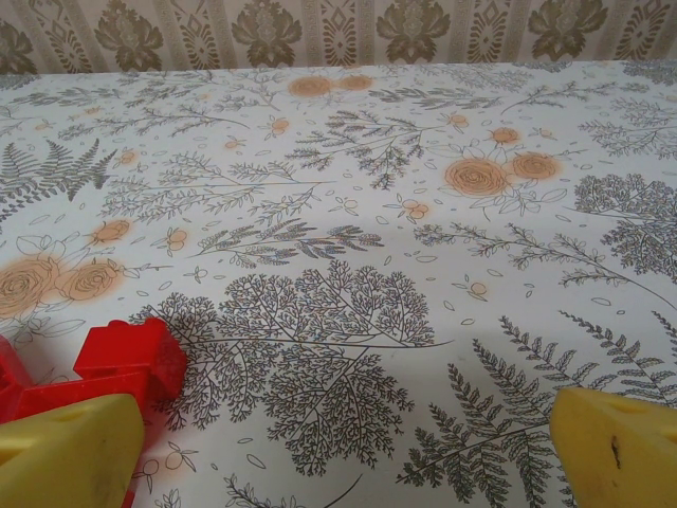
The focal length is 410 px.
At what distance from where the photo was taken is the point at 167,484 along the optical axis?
15.8 cm

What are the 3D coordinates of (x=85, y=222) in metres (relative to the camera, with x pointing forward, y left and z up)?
(0.263, 0.165, 0.020)

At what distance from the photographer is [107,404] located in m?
0.08

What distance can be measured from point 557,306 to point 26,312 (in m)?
0.28

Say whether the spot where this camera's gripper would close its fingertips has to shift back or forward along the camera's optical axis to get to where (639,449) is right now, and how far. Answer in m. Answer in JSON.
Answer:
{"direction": "back", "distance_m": 0.025}

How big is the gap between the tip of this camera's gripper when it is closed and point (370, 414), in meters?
0.09

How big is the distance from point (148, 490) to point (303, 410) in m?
0.07

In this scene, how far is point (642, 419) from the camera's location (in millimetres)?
73

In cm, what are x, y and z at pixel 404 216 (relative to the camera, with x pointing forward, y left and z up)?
(25.1, -3.8, 2.3)

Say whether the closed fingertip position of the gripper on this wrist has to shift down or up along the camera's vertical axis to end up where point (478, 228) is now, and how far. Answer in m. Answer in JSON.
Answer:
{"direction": "up", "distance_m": 0.051}

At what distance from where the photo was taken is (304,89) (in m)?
0.37

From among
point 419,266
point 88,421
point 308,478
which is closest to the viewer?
point 88,421

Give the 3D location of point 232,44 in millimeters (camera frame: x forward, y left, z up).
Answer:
(404, 108, 205)

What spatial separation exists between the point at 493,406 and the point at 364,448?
57mm

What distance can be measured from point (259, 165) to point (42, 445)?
0.24 m

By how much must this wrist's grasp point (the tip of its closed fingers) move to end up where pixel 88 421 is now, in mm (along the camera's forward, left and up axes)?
(-17, 49, 4)

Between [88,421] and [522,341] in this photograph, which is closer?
[88,421]

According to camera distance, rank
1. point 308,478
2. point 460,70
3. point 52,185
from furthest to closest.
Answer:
point 460,70, point 52,185, point 308,478

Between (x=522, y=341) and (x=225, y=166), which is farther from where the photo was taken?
(x=225, y=166)

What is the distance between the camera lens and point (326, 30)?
388 millimetres

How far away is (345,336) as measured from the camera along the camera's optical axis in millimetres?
198

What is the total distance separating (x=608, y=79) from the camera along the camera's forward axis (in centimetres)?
35.0

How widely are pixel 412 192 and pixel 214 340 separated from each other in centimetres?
14.9

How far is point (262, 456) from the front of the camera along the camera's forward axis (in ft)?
0.54

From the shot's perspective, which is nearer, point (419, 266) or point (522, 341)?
point (522, 341)

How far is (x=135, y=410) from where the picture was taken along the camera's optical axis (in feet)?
0.30

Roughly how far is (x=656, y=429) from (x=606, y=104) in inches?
13.13
